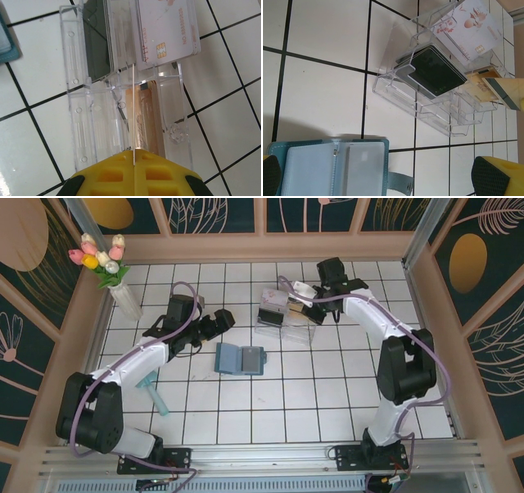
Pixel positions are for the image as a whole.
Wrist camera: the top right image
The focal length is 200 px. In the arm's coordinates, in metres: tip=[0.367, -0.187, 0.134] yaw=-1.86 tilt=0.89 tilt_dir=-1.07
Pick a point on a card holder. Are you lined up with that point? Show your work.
Card holder: at (333, 172)
Where the gripper would land, going straight down: (295, 142)
Offset right in the picture ≈ 0.042 m
Offset up in the picture ≈ -0.033 m
Picture right, in the arm's axes = (cos(yaw), sin(yaw)) = (cos(-1.86), sin(-1.86)) = (-0.285, -0.958)
Picture up, in the arm's axes = (-sin(yaw), cos(yaw)) = (0.958, -0.285)
Move = offset right × picture right + offset up × picture up = 0.042 × (-0.285, -0.958) + (-0.033) × (0.958, -0.285) = (-0.044, -0.031) m
Target = tip + move = (0.367, -0.187) + (-0.044, -0.031) = (0.323, -0.218) m
Length of the move = √((-0.044)² + (-0.031)²) = 0.054 m
Lined up (within 0.02 m)? 0.054 ≥ 0.02, so no
